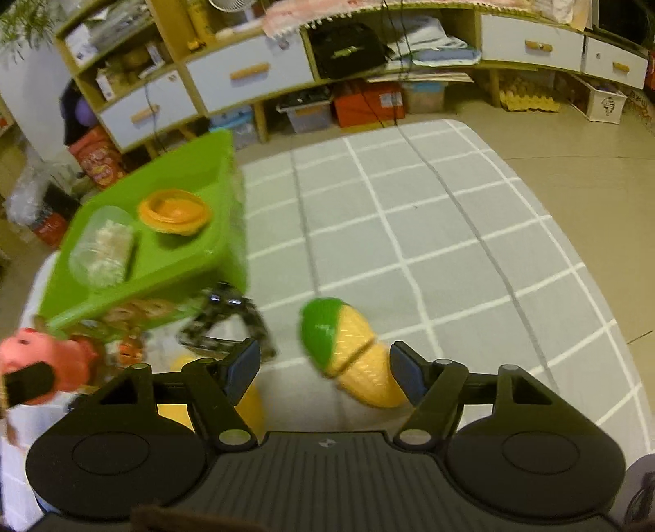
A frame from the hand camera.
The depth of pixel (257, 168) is 14.1 inches.
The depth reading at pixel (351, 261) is 9.6 inches.
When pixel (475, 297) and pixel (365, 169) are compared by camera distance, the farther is pixel (365, 169).
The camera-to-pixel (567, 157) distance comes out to 26.7 inches.
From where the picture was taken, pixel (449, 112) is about 35.4 inches away.
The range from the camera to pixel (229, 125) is 36.9 inches.
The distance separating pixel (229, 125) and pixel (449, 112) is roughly 30.5 inches.
